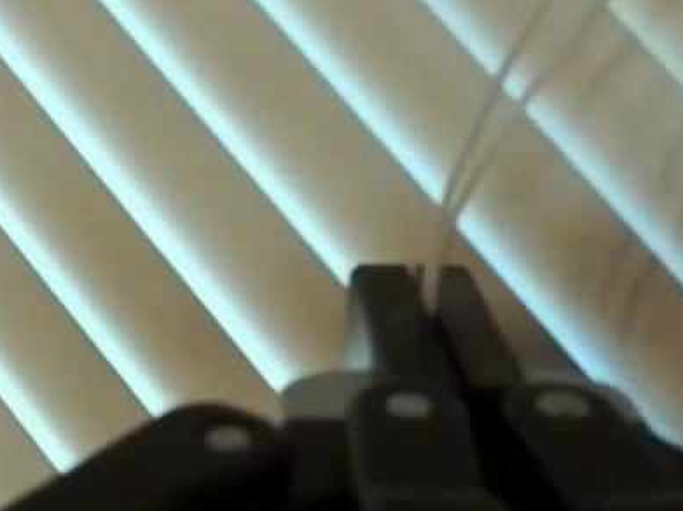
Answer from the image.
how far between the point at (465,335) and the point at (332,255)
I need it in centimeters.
6.0

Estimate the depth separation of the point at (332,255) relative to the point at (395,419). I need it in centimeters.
7.9

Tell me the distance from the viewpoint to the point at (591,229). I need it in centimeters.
20.1

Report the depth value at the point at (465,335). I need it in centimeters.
14.9

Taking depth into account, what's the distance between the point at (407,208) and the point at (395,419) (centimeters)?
8.1

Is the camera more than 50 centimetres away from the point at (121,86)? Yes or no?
No.

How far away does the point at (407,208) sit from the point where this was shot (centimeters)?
20.5

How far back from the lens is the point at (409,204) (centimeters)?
20.4

